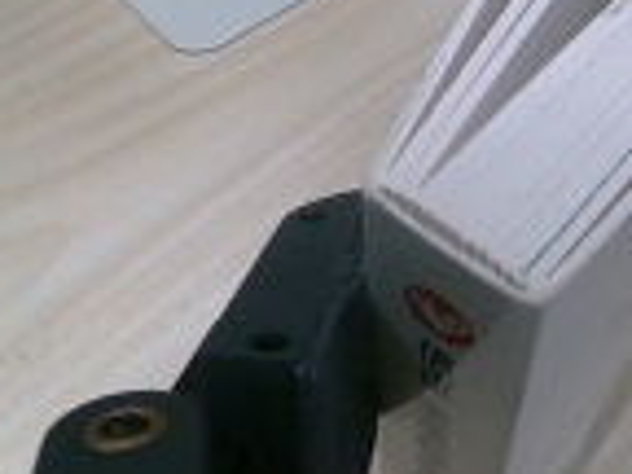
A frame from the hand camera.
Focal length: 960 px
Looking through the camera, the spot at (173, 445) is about 69 millimetres away.
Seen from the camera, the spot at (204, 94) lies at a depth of 242 millimetres.
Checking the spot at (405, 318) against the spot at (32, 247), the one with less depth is the spot at (405, 318).
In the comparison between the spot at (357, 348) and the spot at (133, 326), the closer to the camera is the spot at (357, 348).
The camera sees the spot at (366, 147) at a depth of 230 millimetres.
